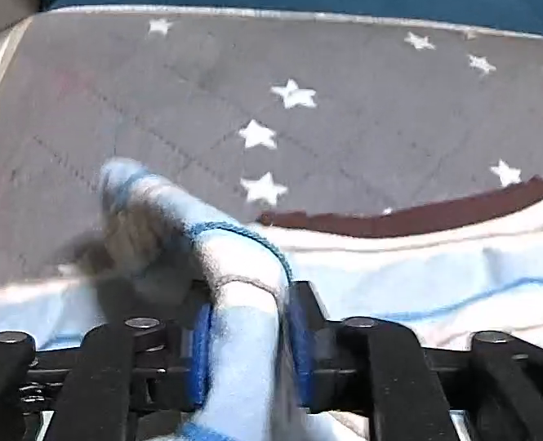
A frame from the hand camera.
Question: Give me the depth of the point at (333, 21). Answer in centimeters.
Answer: 47.5 cm.

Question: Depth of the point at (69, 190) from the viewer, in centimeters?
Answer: 31.3 cm.

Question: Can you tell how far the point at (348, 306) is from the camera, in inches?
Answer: 9.9 in.

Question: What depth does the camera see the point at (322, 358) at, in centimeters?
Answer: 10.6 cm.

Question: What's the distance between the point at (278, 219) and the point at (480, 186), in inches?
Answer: 5.1 in.

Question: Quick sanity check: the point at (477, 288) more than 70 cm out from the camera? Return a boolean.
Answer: False

